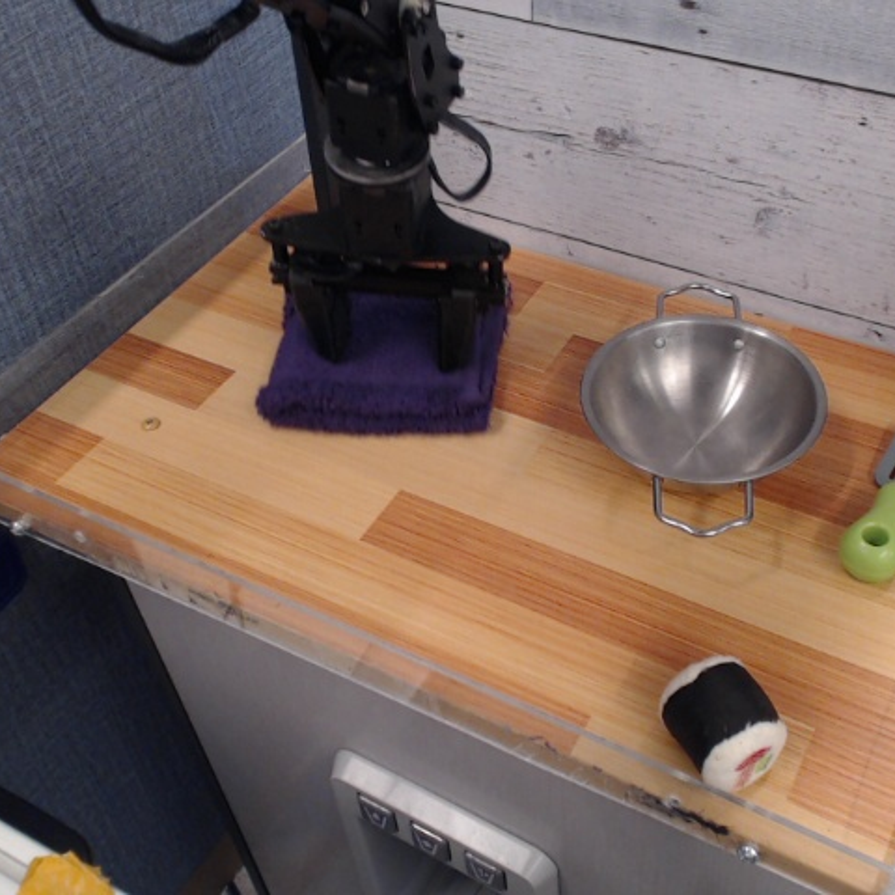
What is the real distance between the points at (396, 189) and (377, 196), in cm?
0.9
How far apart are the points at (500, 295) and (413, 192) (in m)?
0.063
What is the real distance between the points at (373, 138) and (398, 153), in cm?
1.0
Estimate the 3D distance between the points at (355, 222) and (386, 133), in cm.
4.7
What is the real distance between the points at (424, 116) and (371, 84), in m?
0.022
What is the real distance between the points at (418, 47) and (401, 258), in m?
0.095
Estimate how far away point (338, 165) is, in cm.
42.4
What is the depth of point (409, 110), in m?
0.416
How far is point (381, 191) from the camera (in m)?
0.435
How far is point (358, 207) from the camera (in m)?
0.442
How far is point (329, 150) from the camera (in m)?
0.429
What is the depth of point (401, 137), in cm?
41.6
